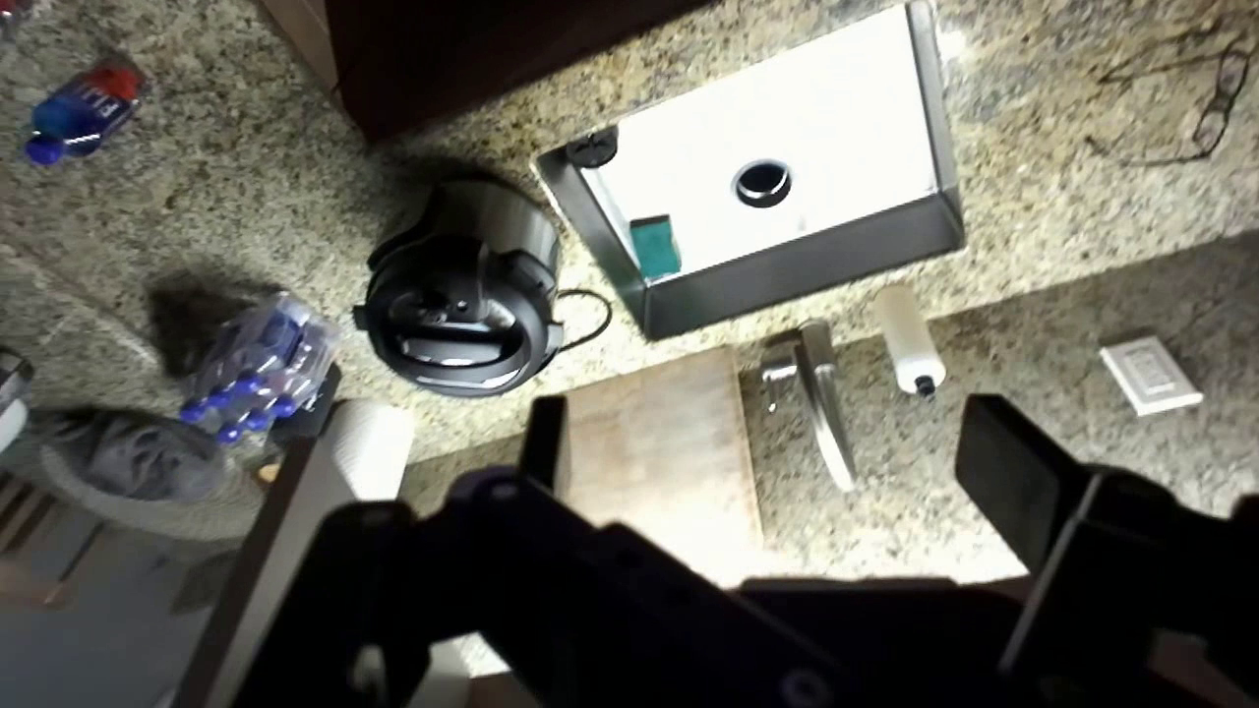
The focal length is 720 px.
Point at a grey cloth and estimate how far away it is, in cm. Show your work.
Pixel: (138, 453)
Opposite edges: (48, 446), (226, 464)
Size in pixels = √((226 − 48)² + (464 − 446)²) = 179 px
Actual size ≈ 30.2 cm
Distance from the camera = focal length × actual size / size in pixels = 720 × 30.2 / 179 = 121.5 cm
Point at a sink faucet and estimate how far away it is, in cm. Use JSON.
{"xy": [798, 347], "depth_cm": 95.4}
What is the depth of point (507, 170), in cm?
97.7
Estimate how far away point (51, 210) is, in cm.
102.6
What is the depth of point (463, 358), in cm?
85.9
